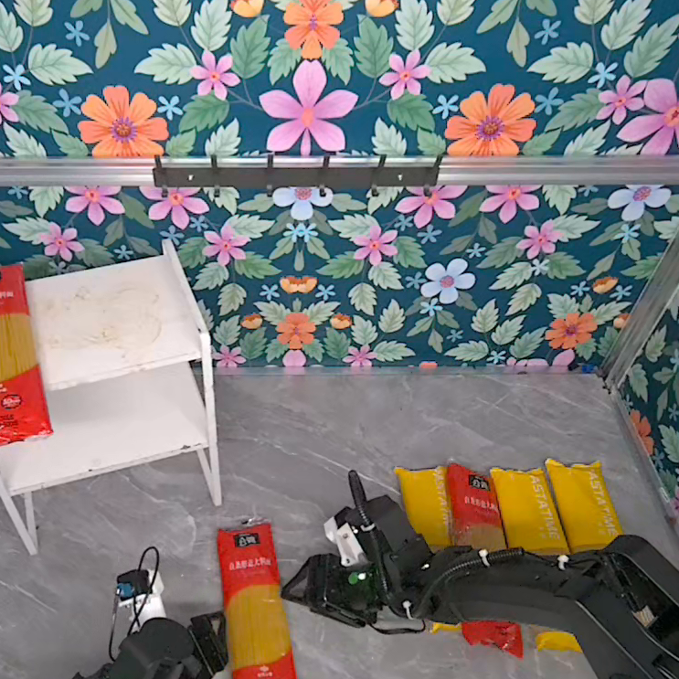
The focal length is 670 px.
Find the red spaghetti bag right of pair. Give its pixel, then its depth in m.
(3, 389), 0.721 m
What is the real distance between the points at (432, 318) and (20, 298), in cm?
69.9
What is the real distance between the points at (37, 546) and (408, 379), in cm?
69.8
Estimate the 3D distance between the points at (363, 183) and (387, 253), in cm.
16.3
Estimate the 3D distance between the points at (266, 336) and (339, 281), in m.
0.17
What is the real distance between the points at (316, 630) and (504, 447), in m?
0.47
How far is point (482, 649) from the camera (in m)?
0.90
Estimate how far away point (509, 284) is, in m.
1.13
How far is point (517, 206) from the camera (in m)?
1.01
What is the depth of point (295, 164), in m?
0.94
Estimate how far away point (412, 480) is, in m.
1.06
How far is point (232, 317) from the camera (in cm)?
118.5
